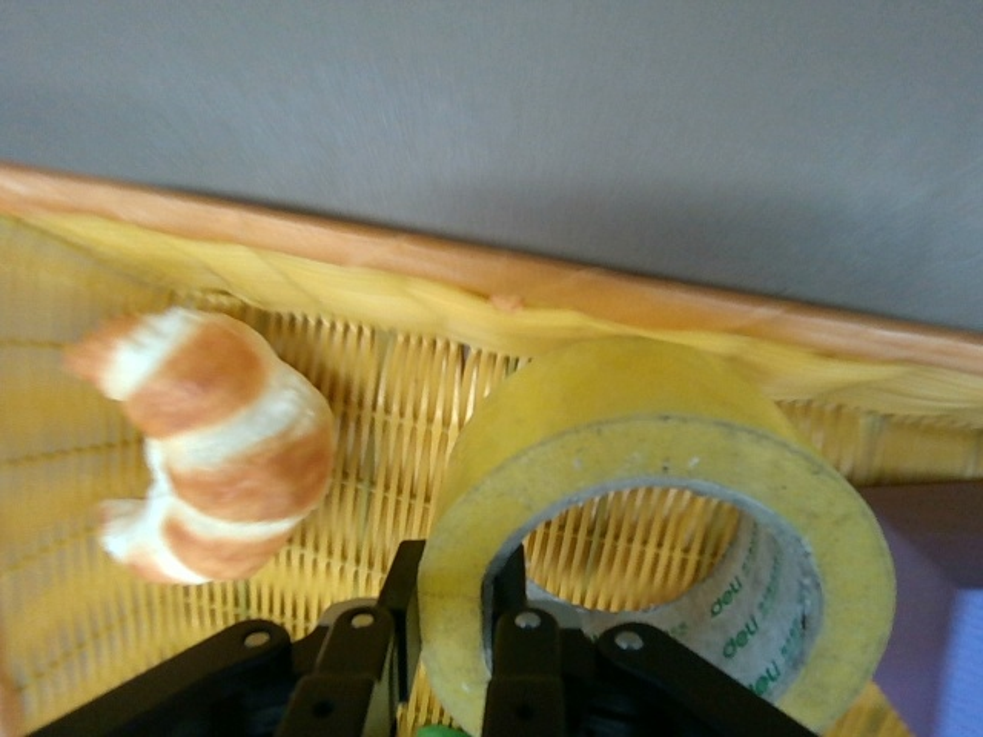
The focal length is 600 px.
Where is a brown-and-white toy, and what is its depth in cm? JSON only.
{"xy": [208, 446], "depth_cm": 17.7}
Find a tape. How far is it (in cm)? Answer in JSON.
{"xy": [661, 446], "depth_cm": 11.6}
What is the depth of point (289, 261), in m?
0.161
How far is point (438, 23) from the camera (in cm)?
19.0
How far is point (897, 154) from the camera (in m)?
0.192
